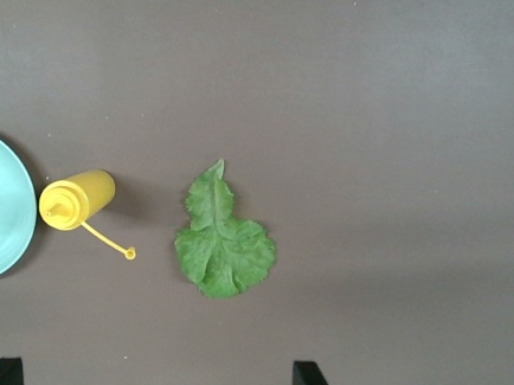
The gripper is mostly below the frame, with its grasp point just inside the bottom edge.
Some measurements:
(1) How much do the fingers need to go left or right to get in line with the green lettuce leaf at column 227, row 252? [cm] Roughly is fine. Return JSON. Positive means left.
Solution: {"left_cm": -6}
(2) Given the gripper's current pointing direction, how far ahead of the fingertips is the green lettuce leaf at column 227, row 252? [cm] Roughly is fine. Return JSON.
Solution: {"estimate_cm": 40}
